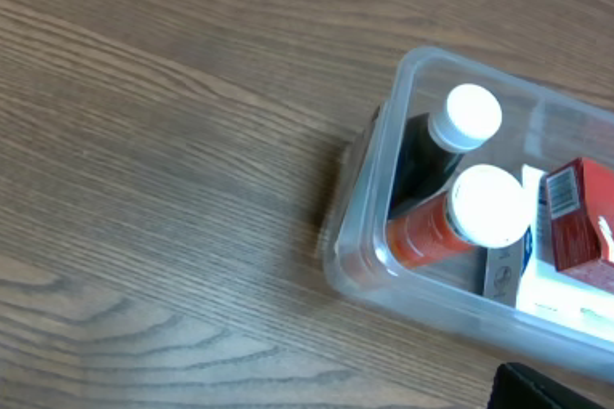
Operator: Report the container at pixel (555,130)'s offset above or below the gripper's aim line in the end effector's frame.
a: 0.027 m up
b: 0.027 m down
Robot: b
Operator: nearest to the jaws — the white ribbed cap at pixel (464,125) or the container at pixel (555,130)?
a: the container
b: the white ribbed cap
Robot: b
